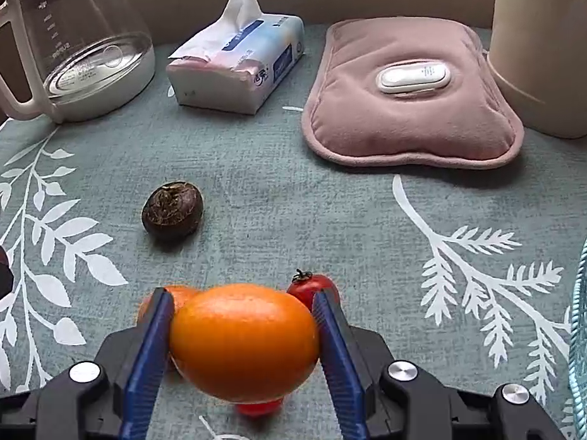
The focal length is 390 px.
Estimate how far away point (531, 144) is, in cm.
24.3
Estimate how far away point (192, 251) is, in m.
0.25
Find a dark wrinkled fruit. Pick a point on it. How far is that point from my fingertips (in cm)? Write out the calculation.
Where the fingertips would meet: pixel (243, 309), depth ~ 12.9 cm
Dark wrinkled fruit: pixel (172, 213), depth ~ 25.0 cm
Ahead = object depth - fingertip depth = 25.0 - 12.9 = 12.1 cm
Right of the fingertips ~ -4.5 cm
Down from the fingertips ~ -2.9 cm
Distance = sqrt(ahead**2 + right**2 + down**2) = sqrt(12.1**2 + (-4.5)**2 + (-2.9)**2) = 13.2 cm
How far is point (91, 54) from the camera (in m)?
0.39
